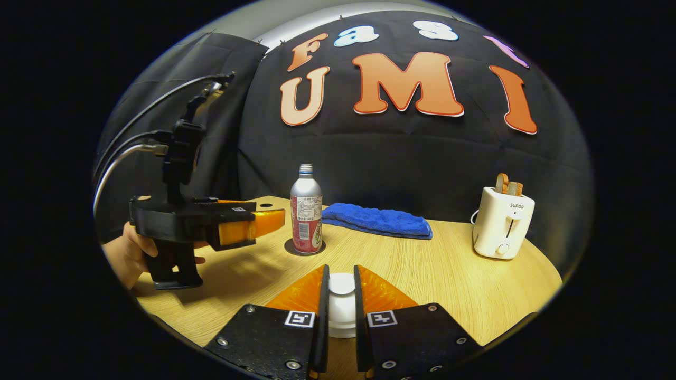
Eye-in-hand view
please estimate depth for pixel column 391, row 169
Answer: Around 52.3 centimeters.
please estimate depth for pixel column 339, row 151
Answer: Around 60.1 centimeters.
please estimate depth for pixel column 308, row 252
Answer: Around 33.0 centimeters.
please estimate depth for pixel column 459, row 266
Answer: Around 24.2 centimeters.
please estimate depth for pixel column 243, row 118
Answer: Around 86.5 centimeters.
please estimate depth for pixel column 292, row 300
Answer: Around 8.8 centimeters.
